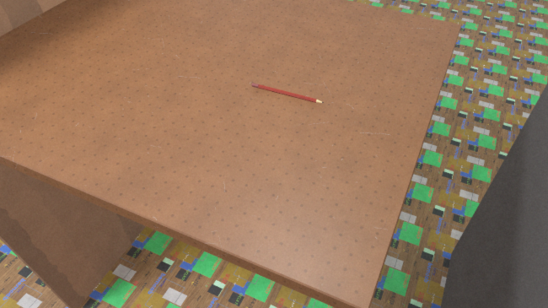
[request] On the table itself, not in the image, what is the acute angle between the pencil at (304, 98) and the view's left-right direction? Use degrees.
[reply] roughly 24 degrees
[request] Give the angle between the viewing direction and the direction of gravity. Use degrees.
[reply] roughly 43 degrees
